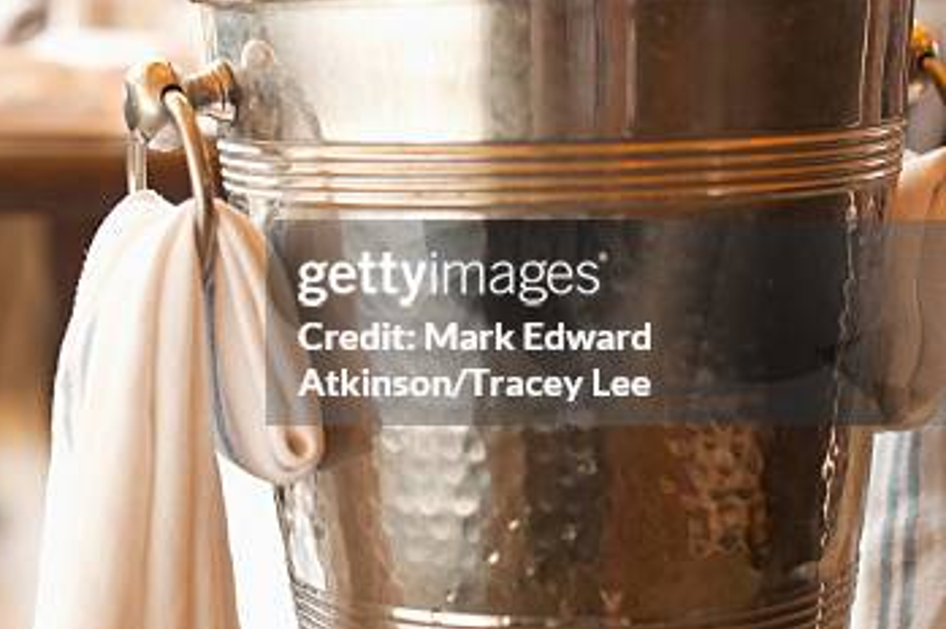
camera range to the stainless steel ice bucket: 104 cm
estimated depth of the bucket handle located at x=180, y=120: 105 cm
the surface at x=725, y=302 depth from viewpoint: 104 cm
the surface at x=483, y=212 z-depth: 103 cm
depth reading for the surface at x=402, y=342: 104 cm
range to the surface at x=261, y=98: 106 cm
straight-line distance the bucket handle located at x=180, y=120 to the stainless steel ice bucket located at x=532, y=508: 15 cm
